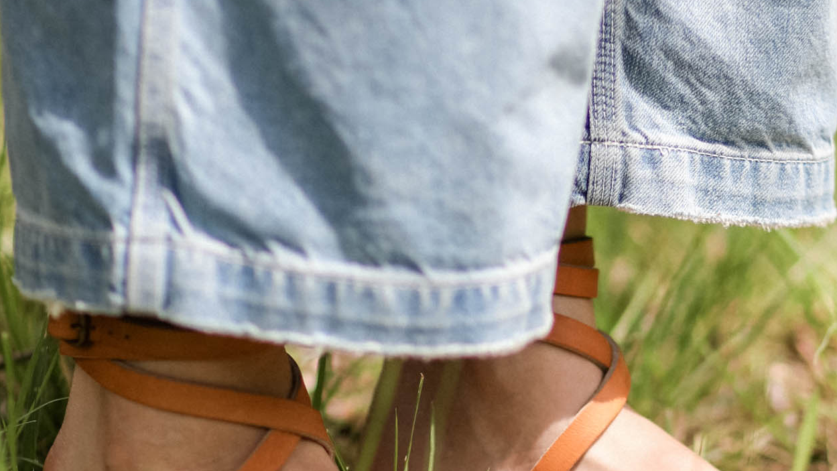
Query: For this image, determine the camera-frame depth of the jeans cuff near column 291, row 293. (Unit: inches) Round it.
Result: 28 inches
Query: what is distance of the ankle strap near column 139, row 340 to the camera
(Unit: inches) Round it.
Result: 30 inches
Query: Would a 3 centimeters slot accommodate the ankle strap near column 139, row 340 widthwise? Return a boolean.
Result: True
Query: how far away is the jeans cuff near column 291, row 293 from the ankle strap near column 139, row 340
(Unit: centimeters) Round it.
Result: 9 centimeters
